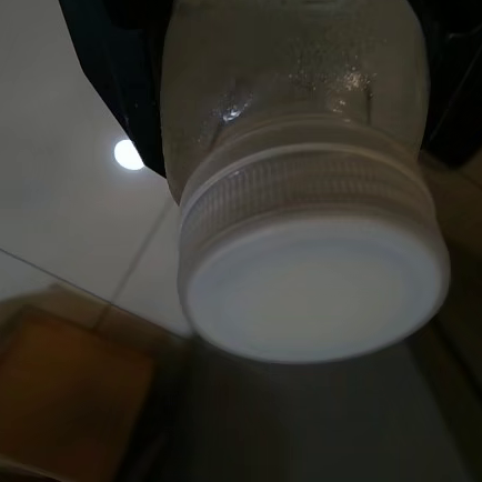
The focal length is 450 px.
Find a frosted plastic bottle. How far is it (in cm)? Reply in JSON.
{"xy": [313, 254], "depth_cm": 6.0}
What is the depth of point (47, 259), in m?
0.86
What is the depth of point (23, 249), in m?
0.85
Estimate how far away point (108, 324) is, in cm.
95.9
